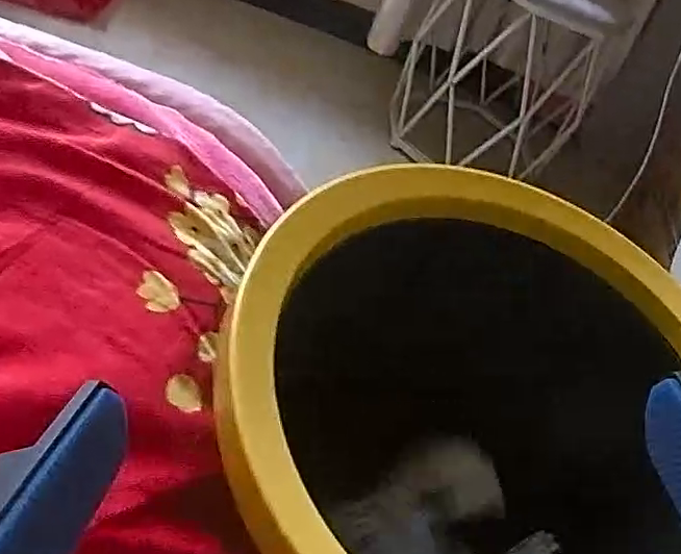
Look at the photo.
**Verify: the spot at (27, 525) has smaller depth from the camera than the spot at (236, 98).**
Yep

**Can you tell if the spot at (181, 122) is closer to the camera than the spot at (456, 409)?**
Yep

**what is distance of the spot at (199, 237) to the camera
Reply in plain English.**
As far as I can tell, the spot at (199, 237) is 282 millimetres from the camera.

